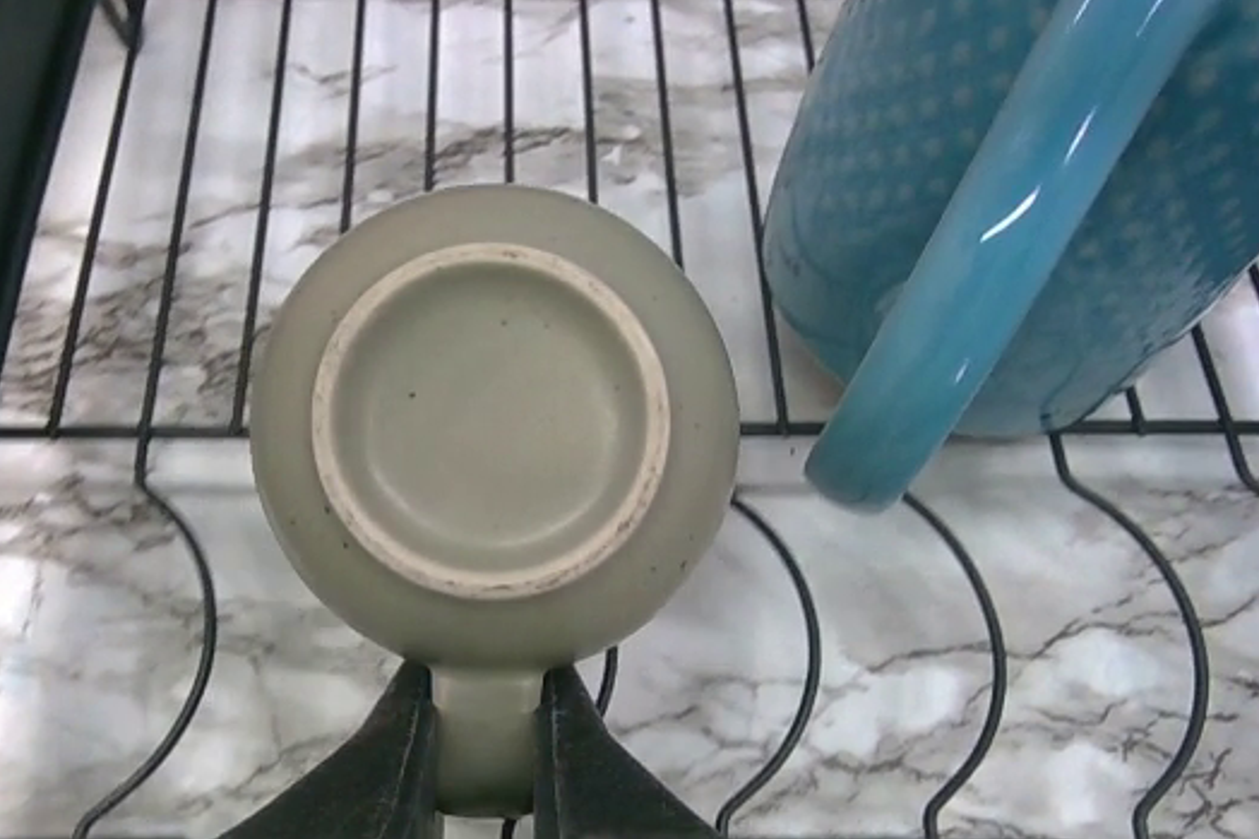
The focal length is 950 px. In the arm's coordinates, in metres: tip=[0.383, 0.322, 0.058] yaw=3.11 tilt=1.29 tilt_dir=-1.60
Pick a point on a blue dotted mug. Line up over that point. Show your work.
Blue dotted mug: pixel (1036, 167)
Going straight down, the gripper lands at: (499, 680)
Offset right in the image: about 0.066 m
Offset up in the image: about 0.043 m
Image right, in the arm's axes = (cos(yaw), sin(yaw)) = (cos(3.11), sin(3.11)) = (-1.000, 0.032)
Image up, in the arm's axes = (-sin(yaw), cos(yaw)) = (-0.032, -1.000)
Move = offset right * image right + offset up * image up = 0.066 * (-1.000, 0.032) + 0.043 * (-0.032, -1.000) = (-0.067, -0.041) m
New position = tip + move = (0.383, 0.322) + (-0.067, -0.041) = (0.316, 0.281) m
Distance to move = sqrt((-0.067)^2 + (-0.041)^2) = 0.079 m
Lined up before the move (within 0.02 m)? 0.079 >= 0.02, so no
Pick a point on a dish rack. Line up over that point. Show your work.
Dish rack: pixel (1132, 419)
Going straight down, the gripper lands at: (499, 680)
Offset right in the image: about 0.140 m
Offset up in the image: about 0.070 m
Image right, in the arm's axes = (cos(yaw), sin(yaw)) = (cos(3.11), sin(3.11)) = (-1.000, 0.032)
Image up, in the arm's axes = (-sin(yaw), cos(yaw)) = (-0.032, -1.000)
Move = offset right * image right + offset up * image up = 0.140 * (-1.000, 0.032) + 0.070 * (-0.032, -1.000) = (-0.142, -0.066) m
New position = tip + move = (0.383, 0.322) + (-0.142, -0.066) = (0.241, 0.256) m
Distance to move = sqrt((-0.142)^2 + (-0.066)^2) = 0.157 m
Lined up before the move (within 0.02 m)? 0.157 >= 0.02, so no
